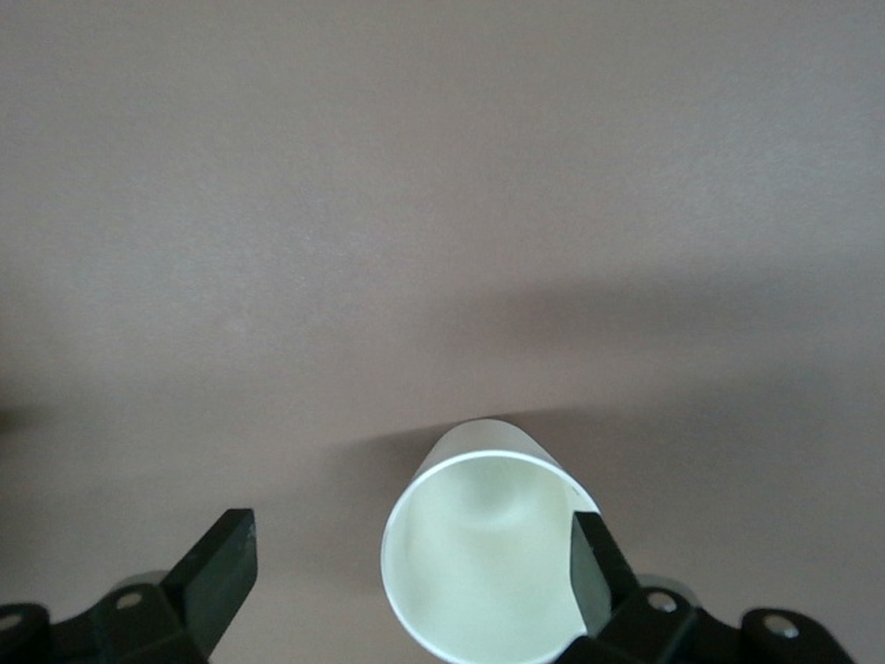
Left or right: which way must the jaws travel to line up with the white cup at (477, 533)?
right
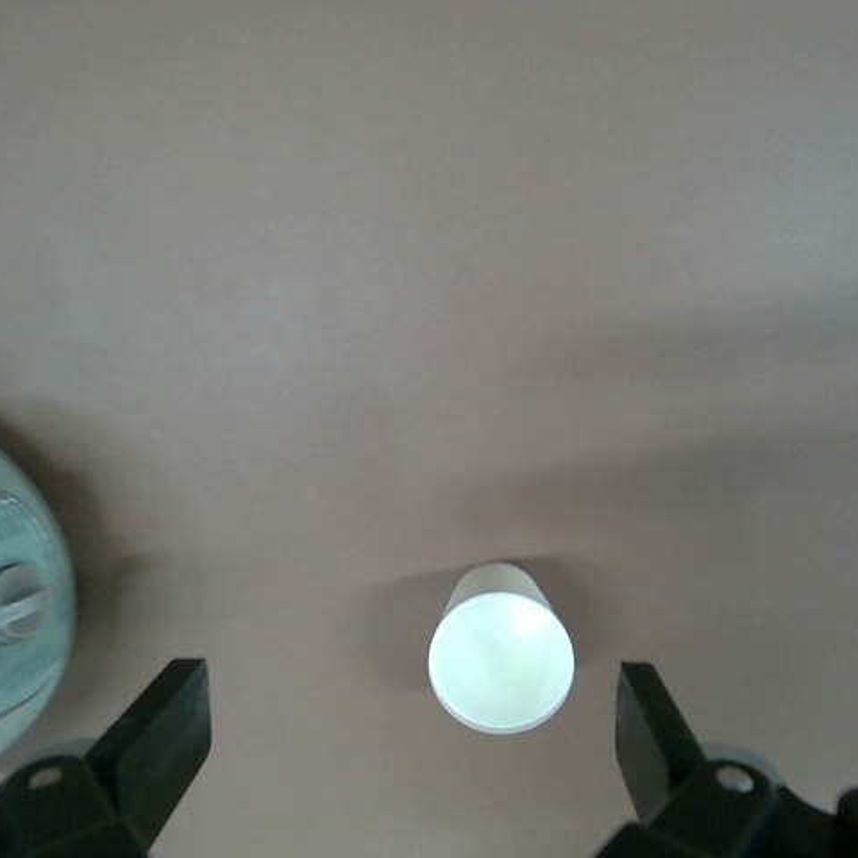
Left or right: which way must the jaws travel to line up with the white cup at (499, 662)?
right
